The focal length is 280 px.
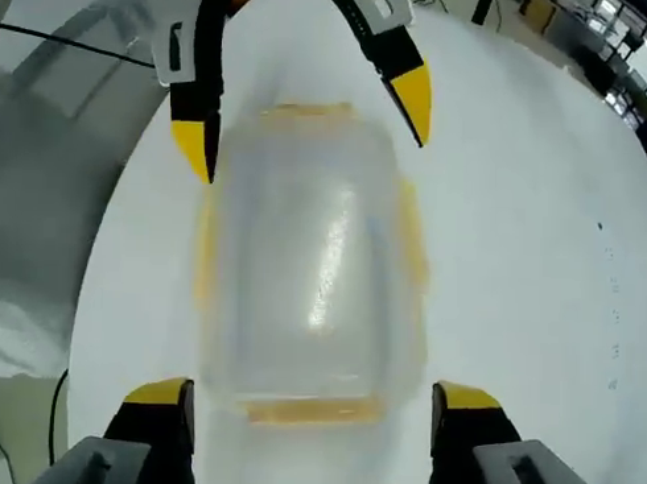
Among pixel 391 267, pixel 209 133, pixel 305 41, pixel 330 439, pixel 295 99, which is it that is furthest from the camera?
pixel 305 41

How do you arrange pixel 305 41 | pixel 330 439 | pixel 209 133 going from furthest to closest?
pixel 305 41 > pixel 330 439 > pixel 209 133

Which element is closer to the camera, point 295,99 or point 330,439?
point 330,439

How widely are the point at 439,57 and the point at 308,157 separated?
0.963ft

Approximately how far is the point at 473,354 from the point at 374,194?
15.3cm

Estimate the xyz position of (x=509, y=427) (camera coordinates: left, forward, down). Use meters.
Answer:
(-0.062, 0.060, 0.058)

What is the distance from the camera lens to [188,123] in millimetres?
130

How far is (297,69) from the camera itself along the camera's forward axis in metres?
0.290

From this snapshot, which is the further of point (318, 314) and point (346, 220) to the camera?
point (346, 220)

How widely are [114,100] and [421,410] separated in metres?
0.453

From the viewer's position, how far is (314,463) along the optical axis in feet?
0.497

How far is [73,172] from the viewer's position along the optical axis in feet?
0.694

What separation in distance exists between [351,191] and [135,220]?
193mm

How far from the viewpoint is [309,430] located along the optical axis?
161 millimetres

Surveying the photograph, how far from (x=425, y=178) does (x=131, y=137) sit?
1.118 ft

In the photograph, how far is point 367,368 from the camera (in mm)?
179

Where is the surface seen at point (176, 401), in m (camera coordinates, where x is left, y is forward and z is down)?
(0.051, 0.076, 0.056)

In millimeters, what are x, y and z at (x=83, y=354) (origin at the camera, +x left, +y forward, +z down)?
(210, 162, 95)

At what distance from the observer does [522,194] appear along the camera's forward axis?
243 mm

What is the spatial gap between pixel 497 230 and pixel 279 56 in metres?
0.323

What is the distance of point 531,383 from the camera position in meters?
0.175

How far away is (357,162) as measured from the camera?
0.780 ft

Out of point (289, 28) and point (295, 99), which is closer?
point (295, 99)
